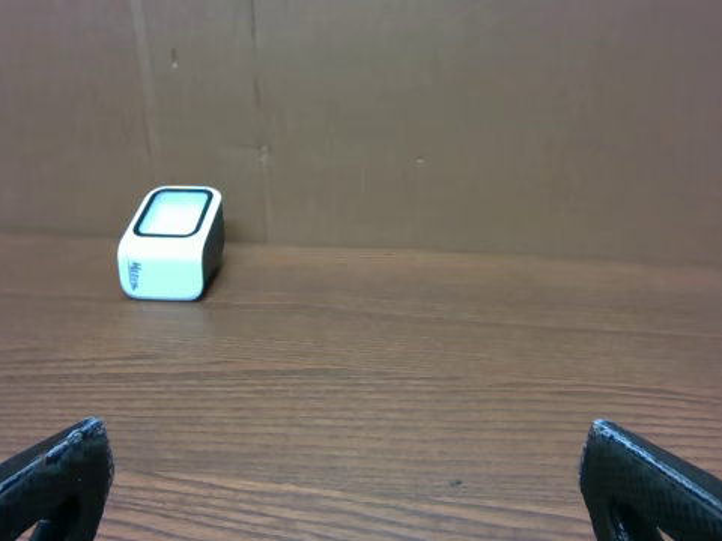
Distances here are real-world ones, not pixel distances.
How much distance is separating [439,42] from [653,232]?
1.135 feet

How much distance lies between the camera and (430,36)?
0.54m

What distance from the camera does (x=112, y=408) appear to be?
14.21 inches

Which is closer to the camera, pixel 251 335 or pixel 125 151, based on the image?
pixel 251 335

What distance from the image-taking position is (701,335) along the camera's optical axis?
47.1 centimetres

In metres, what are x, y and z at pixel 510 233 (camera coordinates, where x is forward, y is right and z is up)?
(0.622, 0.188, 0.046)

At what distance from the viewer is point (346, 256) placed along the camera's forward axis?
62.1 cm

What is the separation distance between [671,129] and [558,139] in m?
0.12

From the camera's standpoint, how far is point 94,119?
23.83 inches

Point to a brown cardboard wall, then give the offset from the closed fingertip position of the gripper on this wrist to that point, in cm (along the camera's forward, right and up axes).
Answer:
(468, 120), offset (47.6, 12.8, 20.8)

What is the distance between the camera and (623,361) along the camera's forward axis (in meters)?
0.43

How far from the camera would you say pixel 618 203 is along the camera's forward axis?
59.6cm

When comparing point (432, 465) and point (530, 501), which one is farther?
point (432, 465)

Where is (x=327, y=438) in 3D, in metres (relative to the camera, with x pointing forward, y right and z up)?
(0.340, -0.024, -0.117)

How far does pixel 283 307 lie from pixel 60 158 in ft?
1.29

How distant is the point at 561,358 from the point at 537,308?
0.08 m

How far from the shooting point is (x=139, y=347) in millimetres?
432

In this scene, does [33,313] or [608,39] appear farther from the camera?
[608,39]
